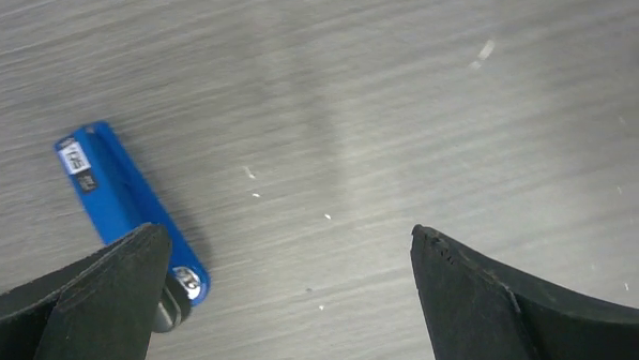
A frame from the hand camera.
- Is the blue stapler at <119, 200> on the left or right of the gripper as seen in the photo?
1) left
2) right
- 1) left
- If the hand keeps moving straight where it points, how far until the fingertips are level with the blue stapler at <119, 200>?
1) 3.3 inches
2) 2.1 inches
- 1) 3.3 inches
